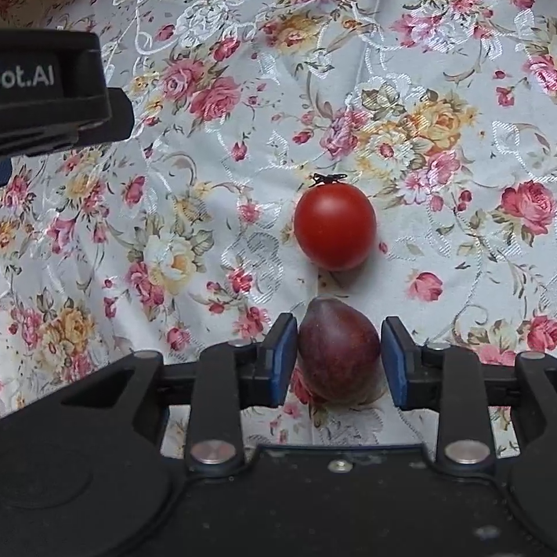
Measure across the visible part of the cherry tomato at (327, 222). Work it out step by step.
Actual size ~ 3.3 cm
Opposite edges: (293, 222), (375, 222)
Size in the image = 375 - 293 = 82 px
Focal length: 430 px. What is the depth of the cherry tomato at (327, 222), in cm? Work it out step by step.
Depth = focal length * actual size / size in the image = 430 * 3.3 / 82 = 17.3 cm
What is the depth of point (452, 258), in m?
0.180
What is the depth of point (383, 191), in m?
0.191
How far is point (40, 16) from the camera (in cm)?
28.3
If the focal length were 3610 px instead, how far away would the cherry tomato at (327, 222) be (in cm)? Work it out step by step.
Depth = focal length * actual size / size in the image = 3610 * 3.3 / 82 = 145.3 cm
